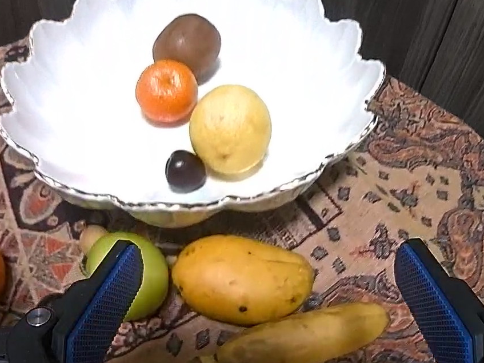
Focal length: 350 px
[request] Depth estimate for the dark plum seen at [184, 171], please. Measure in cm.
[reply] 21.4 centimeters from the camera.
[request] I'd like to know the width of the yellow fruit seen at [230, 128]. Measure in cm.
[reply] The yellow fruit seen at [230, 128]: about 5.1 centimeters.
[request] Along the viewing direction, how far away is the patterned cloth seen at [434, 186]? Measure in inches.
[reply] That's 10.0 inches.
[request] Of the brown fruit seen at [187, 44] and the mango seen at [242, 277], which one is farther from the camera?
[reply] The brown fruit, it's more distant.
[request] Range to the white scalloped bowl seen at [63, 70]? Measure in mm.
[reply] That's 261 millimeters.
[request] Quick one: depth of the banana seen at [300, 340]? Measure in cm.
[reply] Estimated at 14.7 centimeters.
